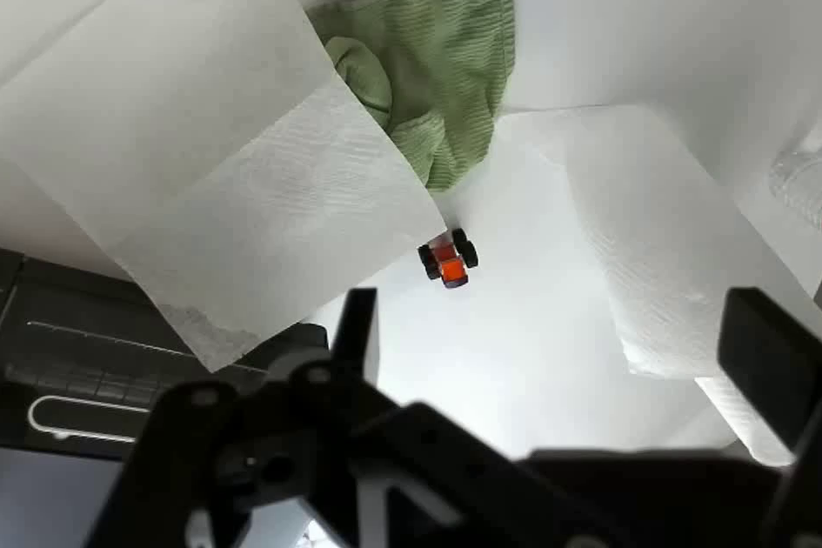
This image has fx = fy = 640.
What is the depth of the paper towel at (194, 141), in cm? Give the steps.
Actual size: about 29.8 cm
Edge pixels: (93, 10), (321, 304)
Size in pixels = sqrt((321 - 93)^2 + (304 - 10)^2) = 372 px
Depth = focal length * actual size / size in pixels = 640 * 29.8 / 372 = 51.3 cm
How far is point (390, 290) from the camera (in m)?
0.71
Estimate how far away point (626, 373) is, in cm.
89.5
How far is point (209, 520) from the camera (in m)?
0.09
